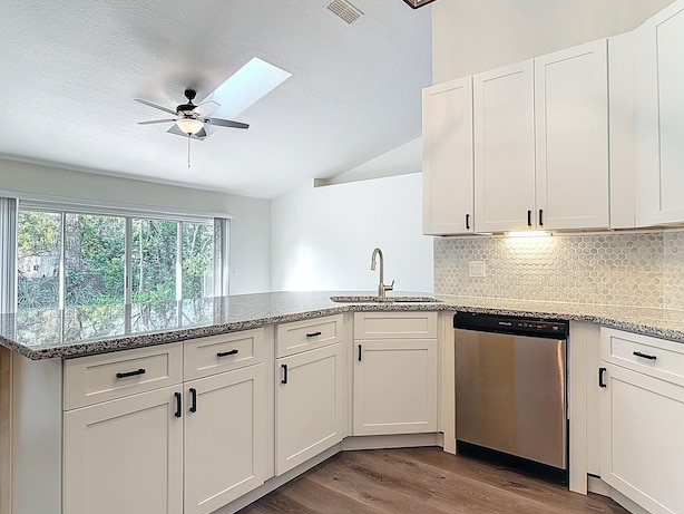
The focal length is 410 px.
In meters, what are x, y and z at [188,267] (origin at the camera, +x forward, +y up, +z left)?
(6.71, -0.17, 2.52)

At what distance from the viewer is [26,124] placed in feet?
13.2

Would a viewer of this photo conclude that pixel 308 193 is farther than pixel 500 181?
Yes

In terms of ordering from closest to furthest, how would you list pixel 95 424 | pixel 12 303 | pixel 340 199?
pixel 95 424, pixel 12 303, pixel 340 199

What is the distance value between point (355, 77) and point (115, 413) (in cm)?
387

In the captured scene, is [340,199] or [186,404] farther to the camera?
[340,199]

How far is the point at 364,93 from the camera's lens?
462 cm

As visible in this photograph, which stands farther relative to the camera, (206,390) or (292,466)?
(292,466)

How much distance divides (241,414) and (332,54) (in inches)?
130

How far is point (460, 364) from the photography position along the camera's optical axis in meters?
2.43

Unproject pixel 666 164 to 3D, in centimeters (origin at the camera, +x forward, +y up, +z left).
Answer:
(195, 44, -153)

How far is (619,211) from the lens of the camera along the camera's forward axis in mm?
2160

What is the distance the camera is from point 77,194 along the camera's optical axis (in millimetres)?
5229

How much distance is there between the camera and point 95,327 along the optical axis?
1597 mm

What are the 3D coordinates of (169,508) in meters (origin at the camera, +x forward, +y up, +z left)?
(1.56, -0.96, 0.66)

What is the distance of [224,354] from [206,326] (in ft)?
0.54

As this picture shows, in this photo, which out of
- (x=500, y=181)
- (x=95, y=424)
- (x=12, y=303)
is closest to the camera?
(x=95, y=424)

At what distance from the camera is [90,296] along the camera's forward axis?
5.44 meters

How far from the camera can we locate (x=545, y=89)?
236 centimetres

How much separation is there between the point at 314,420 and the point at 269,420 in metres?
0.35

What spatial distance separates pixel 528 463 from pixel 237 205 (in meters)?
6.15

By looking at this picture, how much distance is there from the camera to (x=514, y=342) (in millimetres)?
2225

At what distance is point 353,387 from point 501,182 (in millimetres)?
1547
